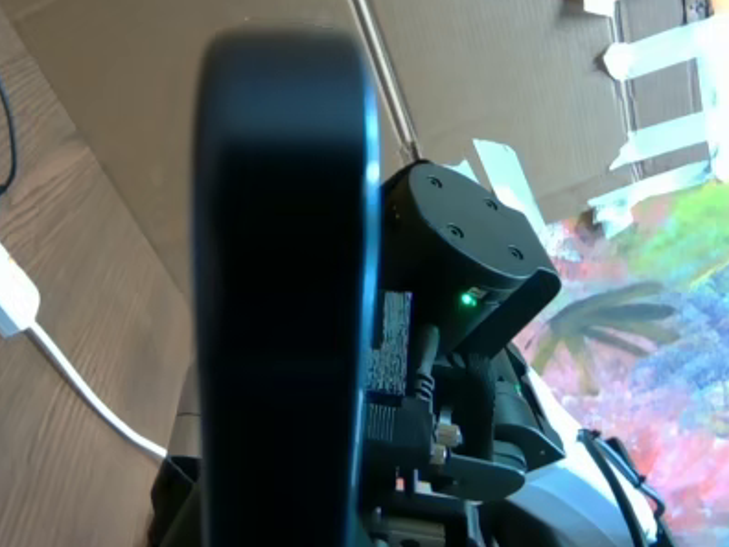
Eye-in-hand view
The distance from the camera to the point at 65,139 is 30 in.
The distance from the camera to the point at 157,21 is 30 in.
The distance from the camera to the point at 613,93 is 35 in.
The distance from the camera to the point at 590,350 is 45 in.
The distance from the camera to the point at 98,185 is 32 in.
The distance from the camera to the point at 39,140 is 28 in.
